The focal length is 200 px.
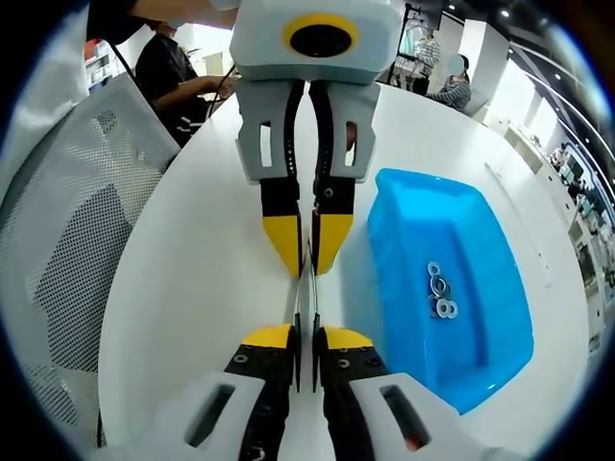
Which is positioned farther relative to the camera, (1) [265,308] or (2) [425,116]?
(2) [425,116]

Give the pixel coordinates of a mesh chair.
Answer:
(78, 221)

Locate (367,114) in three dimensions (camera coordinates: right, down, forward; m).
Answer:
(0.034, -0.069, 0.099)

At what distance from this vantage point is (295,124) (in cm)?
27.1

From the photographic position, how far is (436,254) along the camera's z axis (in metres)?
0.158

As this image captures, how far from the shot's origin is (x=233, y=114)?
11.54 inches

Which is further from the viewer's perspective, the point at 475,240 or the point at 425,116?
the point at 425,116

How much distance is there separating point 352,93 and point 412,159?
19.6 centimetres

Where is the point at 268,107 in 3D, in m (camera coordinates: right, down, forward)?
(-0.022, -0.069, 0.093)

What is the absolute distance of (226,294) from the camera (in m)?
0.130

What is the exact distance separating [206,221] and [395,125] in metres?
0.346

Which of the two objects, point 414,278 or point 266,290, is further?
point 266,290

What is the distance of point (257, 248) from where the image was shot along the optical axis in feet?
0.501

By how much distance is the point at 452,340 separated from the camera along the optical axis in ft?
0.373

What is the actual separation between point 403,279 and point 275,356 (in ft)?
0.262

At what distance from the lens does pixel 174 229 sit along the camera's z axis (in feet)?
0.513

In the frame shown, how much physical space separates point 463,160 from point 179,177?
1.478ft

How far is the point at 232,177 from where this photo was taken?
0.647ft
